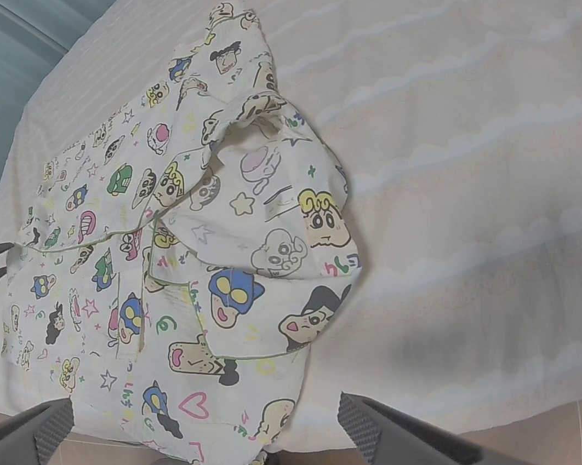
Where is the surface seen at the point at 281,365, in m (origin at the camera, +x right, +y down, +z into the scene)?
(-0.003, 0.087, 0.179)

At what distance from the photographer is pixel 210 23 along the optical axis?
337 mm

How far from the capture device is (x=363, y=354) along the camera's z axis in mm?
176

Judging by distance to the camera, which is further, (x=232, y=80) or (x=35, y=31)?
(x=35, y=31)

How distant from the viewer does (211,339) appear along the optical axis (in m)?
0.199

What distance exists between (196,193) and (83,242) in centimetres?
21.2

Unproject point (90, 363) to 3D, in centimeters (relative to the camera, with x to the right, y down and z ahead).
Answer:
(-21.6, 14.8, 24.1)

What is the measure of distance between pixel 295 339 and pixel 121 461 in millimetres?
948

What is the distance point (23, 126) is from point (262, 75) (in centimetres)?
125.4

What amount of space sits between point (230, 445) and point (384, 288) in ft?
0.519

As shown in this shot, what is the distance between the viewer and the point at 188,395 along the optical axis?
0.623 feet

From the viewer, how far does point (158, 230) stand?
0.250 metres

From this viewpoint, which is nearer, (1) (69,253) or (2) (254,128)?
(2) (254,128)

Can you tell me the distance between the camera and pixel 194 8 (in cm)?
45.2

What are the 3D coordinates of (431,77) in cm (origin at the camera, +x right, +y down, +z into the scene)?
(12.2, -12.6, 22.3)

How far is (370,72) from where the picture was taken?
0.246m

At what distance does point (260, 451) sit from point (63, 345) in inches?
11.30

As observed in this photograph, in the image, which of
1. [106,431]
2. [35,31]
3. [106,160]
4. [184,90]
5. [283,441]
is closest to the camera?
[283,441]

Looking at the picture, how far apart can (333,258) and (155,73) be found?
432mm

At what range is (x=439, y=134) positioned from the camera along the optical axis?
20.7cm

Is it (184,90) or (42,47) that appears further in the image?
(42,47)

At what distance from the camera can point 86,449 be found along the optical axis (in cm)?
65.9

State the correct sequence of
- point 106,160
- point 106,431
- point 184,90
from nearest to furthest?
point 106,431
point 184,90
point 106,160
